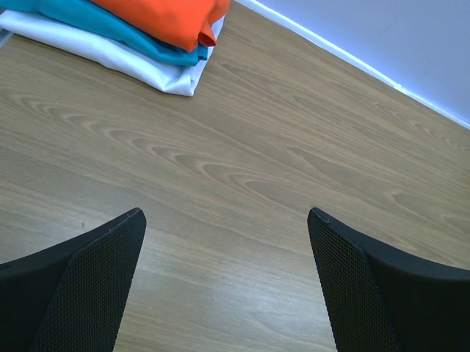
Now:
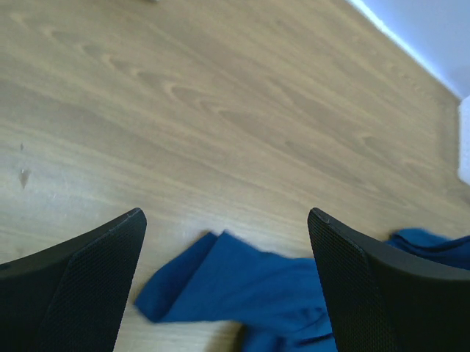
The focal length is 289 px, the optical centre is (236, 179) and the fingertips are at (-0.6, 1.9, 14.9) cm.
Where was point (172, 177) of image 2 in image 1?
[204, 244]
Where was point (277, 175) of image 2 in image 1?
[304, 238]
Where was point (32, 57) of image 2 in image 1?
[95, 153]
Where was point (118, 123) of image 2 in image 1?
[158, 200]
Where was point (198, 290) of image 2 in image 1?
out of view
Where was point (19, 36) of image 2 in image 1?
[87, 138]
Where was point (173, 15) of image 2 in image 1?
[204, 106]
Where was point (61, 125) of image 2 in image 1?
[113, 205]
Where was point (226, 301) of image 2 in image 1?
out of view
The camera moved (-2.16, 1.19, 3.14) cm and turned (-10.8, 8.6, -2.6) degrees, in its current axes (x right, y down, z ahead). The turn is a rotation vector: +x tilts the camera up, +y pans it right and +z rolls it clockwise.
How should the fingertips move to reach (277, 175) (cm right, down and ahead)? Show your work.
Same point in image 1: (304, 238)
Lens distortion: small
Corrected for the turn = (304, 238) rotated by (10.8, -8.6, 2.6) degrees = (257, 184)
Disparity in x = 257 - 277 = -20 px
Pixels from centre = 257 - 236 = 21 px
Depth = (focal length * move right - pixels from centre * move ahead) / disparity = (289 * (-2.16) - 21 * 3.14) / (-20) = (-624.24 - 65.94) / (-20) = -690.18 / (-20) = 34.5 cm
Right of the camera = (x - centre x) * depth / focal length = (277 - 236) * 34.5 / 289 = 4.9 cm
Down from the camera = (y - centre y) * depth / focal length = (175 - 179) * 34.5 / 289 = -0.5 cm
From the fingertips = (right, down, depth) - fingertips = (4.9, -0.5, 34.5) - (-0.6, 1.9, 14.9) = (5.5, -2.4, 19.6) cm
Would the fingertips close on that exact spot? no
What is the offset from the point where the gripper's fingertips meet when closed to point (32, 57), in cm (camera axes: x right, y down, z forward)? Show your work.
Same point in image 1: (95, 153)
Lens distortion: small
Corrected for the turn = (95, 153) rotated by (10.8, -8.6, 2.6) degrees = (32, 83)
Disparity in y = 83 - 57 = 26 px
Pixels from centre = 83 - 179 = -96 px
Depth = (focal length * move down - pixels from centre * move ahead) / disparity = (289 * 1.19 - (-96) * 3.14) / 26 = (343.91 - (-301.44)) / 26 = 645.35 / 26 = 24.8 cm
Right of the camera ~ -17.8 cm
Down from the camera ~ -10.7 cm
From the fingertips = (right, down, depth) - fingertips = (-17.8, -10.7, 24.8) - (-0.6, 1.9, 14.9) = (-17.2, -12.6, 9.9) cm
Would the fingertips close on that exact spot? no
